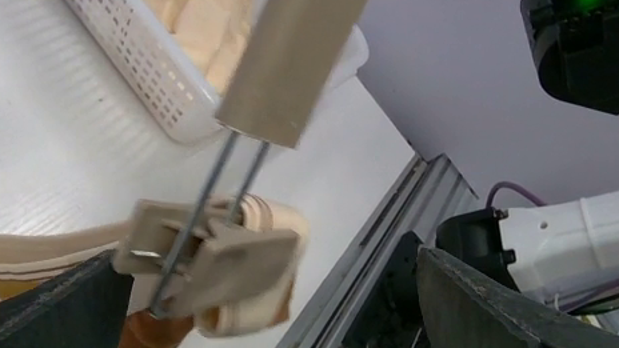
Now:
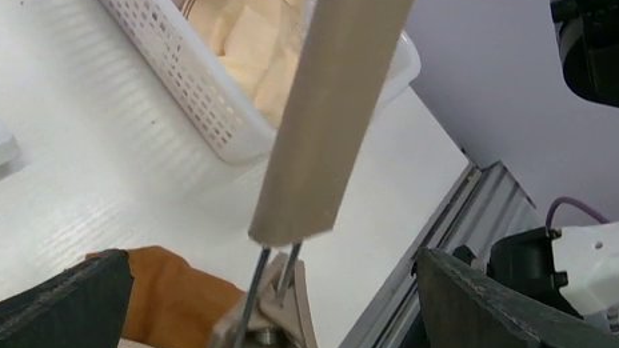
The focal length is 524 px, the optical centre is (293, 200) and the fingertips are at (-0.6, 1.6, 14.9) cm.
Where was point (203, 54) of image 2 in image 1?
[154, 27]
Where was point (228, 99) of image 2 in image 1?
[180, 74]
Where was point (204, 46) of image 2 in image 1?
[156, 20]
